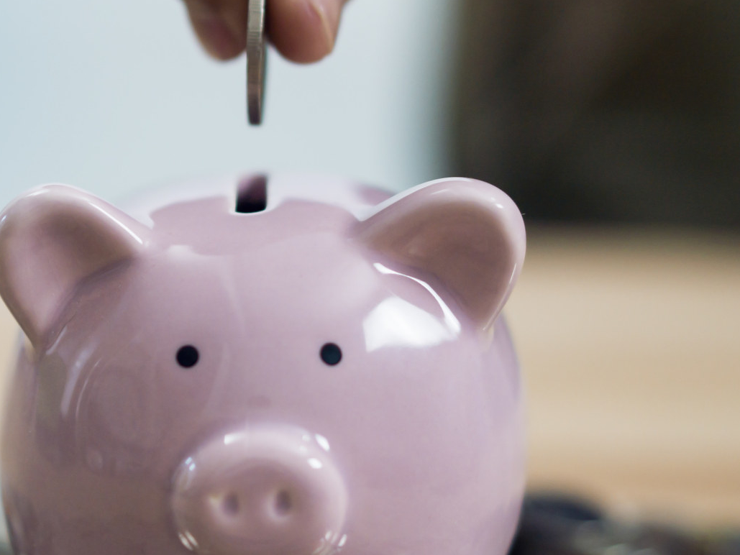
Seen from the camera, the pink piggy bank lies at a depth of 9.0 inches.
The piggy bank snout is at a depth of 8.9 inches.
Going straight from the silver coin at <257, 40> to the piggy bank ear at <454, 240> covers 1.8 inches.
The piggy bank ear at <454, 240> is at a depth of 9.5 inches.
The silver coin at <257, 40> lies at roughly 10.4 inches from the camera.
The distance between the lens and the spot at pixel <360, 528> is 9.3 inches.
